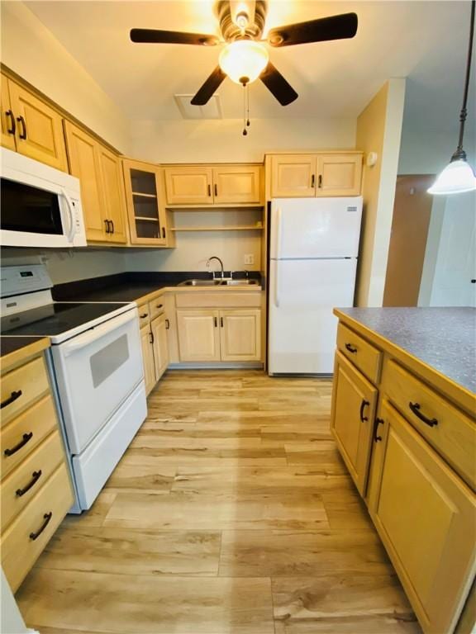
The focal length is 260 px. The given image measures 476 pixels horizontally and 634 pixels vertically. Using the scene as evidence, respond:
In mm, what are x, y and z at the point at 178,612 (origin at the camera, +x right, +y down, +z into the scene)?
(-214, 1070, 937)

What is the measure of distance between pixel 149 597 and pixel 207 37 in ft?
8.01

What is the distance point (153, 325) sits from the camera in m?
2.32

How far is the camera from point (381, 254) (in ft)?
7.41

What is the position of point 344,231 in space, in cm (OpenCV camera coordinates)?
(94, -76, 229)

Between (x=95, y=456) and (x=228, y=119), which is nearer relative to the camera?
(x=95, y=456)

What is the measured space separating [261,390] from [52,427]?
1663mm

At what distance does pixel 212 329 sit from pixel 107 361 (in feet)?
4.27

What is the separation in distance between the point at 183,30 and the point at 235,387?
8.55ft

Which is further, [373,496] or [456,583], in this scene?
[373,496]

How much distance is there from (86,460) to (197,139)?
2.98 metres

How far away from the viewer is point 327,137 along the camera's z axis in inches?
106

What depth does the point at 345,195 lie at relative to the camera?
242 centimetres

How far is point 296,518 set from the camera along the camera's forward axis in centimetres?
126

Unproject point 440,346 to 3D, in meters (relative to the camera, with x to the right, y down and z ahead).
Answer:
(0.73, 0.11, 0.93)

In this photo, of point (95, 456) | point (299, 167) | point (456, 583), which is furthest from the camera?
point (299, 167)

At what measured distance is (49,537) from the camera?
1063 mm

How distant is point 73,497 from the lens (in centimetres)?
122

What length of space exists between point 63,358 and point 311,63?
246cm

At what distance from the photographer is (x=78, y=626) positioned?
905mm

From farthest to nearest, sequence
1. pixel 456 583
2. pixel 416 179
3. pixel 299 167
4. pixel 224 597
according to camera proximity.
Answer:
pixel 416 179, pixel 299 167, pixel 224 597, pixel 456 583

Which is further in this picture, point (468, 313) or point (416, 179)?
point (416, 179)

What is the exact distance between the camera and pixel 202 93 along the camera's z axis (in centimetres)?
165
